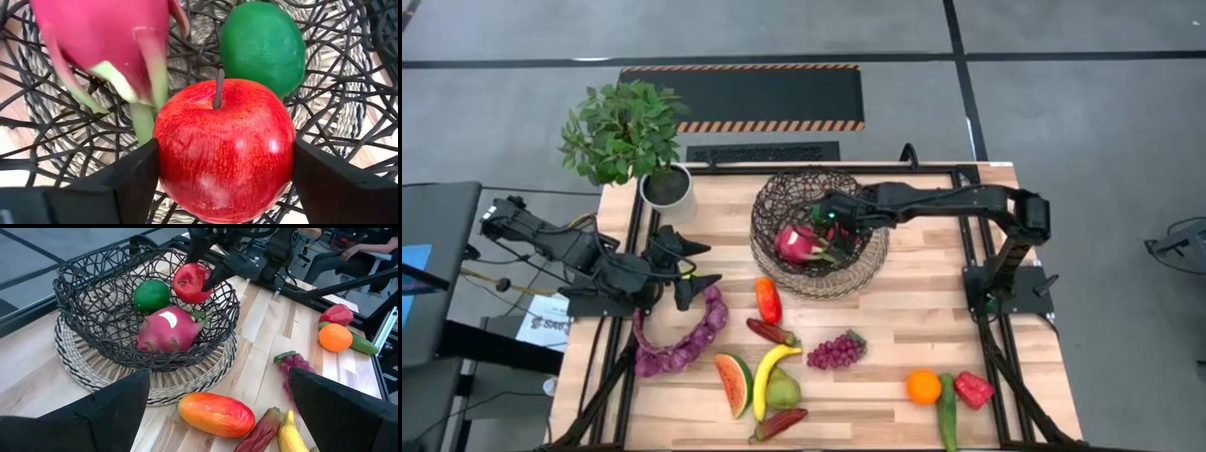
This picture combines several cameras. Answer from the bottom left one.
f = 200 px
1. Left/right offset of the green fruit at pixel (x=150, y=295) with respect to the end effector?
Left: 0.116 m
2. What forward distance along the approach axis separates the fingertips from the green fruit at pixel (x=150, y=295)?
About 0.331 m
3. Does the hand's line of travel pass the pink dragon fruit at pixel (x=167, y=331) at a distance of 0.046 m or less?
No
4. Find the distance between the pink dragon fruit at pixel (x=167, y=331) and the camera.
About 0.314 m
